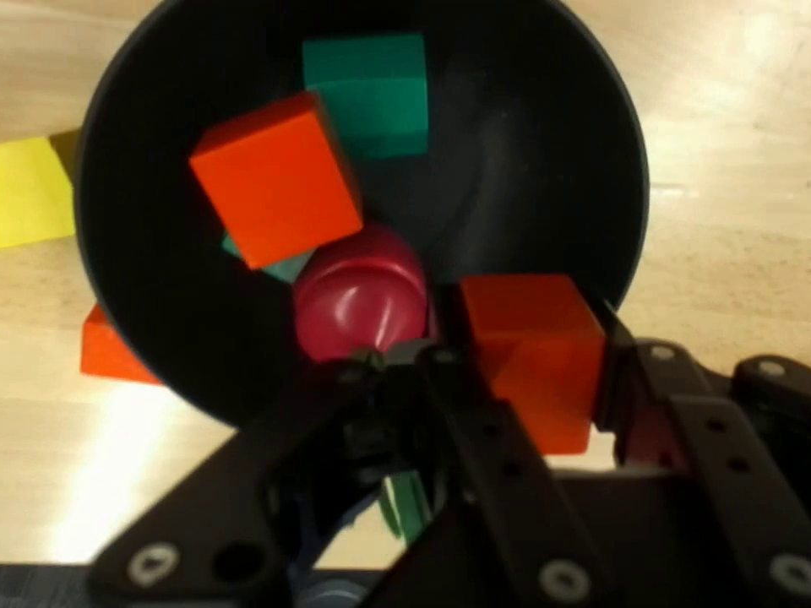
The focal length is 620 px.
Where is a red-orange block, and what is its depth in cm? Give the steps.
Pixel: (269, 165)
Endpoints: (215, 209), (341, 155)
Size in the image = √((341 - 215)² + (209 - 155)²) = 137 px
Actual size ≈ 3.8 cm
Distance from the camera = focal length · actual size / size in the image = 620 · 3.8 / 137 = 17.2 cm
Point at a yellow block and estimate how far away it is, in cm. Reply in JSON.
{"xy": [3, 182], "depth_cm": 19.7}
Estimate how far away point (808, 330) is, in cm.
31.4
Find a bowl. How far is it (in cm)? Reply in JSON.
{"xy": [521, 197], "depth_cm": 23.8}
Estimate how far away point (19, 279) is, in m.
0.252
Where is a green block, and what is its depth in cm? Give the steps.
Pixel: (364, 73)
Endpoints: (362, 37), (370, 157)
Size in the image = √((370 - 362)² + (157 - 37)²) = 120 px
Actual size ≈ 3.6 cm
Distance from the camera = focal length · actual size / size in the image = 620 · 3.6 / 120 = 18.6 cm
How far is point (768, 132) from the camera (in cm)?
25.1
